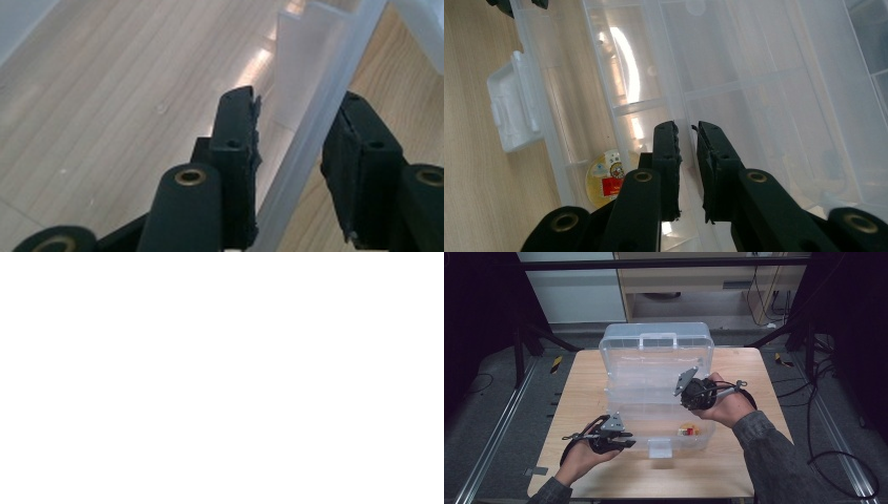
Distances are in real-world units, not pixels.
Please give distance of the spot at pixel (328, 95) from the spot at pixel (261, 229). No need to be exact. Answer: 3 centimetres
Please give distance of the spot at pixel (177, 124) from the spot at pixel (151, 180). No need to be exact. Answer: 3 centimetres
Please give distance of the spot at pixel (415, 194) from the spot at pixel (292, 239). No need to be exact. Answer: 11 centimetres
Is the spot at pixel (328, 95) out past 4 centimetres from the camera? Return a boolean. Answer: true
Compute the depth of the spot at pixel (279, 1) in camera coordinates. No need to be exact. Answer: 20 centimetres
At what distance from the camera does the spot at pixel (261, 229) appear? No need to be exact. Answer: 8 centimetres
